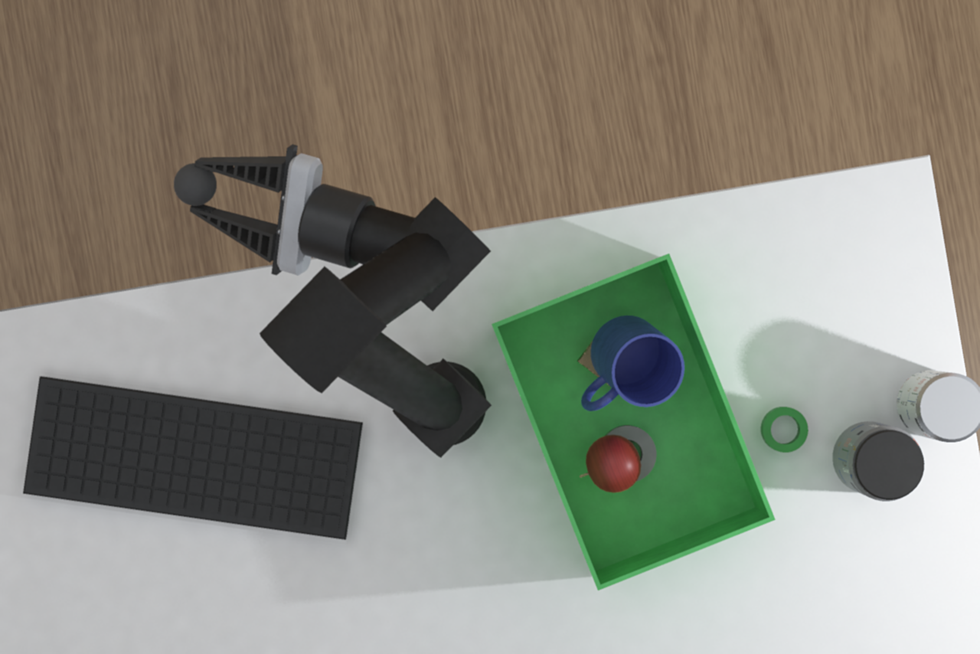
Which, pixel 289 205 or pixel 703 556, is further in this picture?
pixel 703 556

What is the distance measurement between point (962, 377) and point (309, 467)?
70.7cm

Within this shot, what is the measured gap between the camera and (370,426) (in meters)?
2.28

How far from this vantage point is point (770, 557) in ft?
7.49

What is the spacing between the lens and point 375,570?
2.28 meters

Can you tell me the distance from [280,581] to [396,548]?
5.25 inches

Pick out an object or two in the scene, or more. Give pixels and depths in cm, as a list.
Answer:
- mug [633, 364]: 224.3 cm

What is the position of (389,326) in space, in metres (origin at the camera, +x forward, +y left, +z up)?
(2.283, 0.111, 0.000)

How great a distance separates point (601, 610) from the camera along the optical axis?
2284 millimetres

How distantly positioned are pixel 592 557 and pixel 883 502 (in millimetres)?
326

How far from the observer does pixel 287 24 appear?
3.17m

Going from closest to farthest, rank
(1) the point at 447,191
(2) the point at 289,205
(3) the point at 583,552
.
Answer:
(2) the point at 289,205 → (3) the point at 583,552 → (1) the point at 447,191

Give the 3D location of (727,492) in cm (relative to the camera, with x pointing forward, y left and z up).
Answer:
(228.1, -26.2, -18.3)

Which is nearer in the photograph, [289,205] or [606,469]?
[289,205]

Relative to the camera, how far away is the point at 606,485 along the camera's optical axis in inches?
87.00

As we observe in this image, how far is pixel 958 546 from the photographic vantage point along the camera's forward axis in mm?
2284

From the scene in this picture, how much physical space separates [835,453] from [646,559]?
0.24m

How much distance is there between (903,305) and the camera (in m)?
2.28
